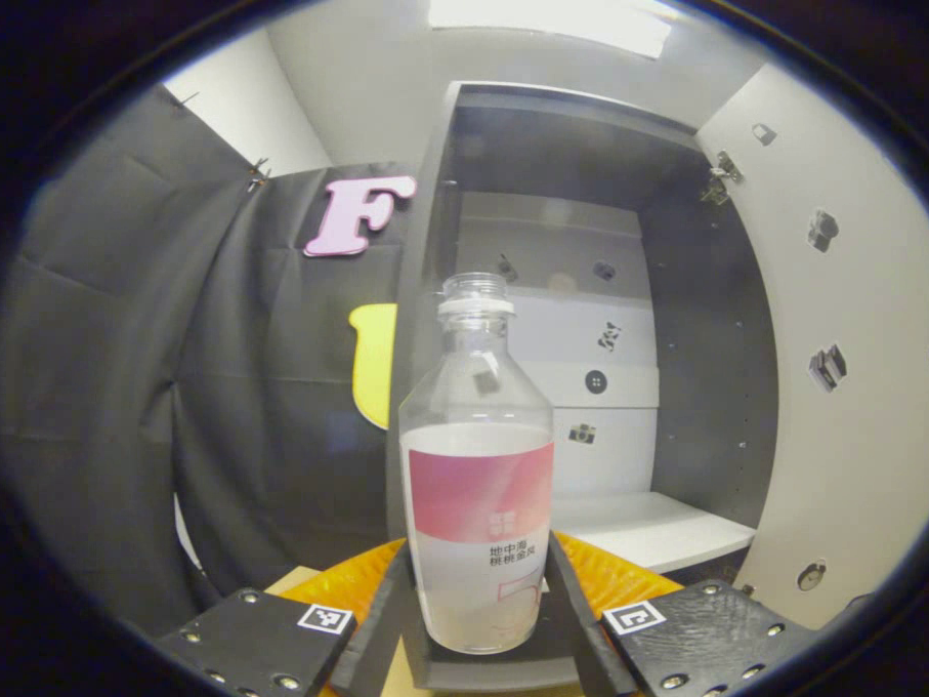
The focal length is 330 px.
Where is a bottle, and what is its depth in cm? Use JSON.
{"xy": [474, 411], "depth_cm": 10.5}
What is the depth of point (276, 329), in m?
0.718
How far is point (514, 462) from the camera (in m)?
0.102
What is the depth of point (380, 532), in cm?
64.8
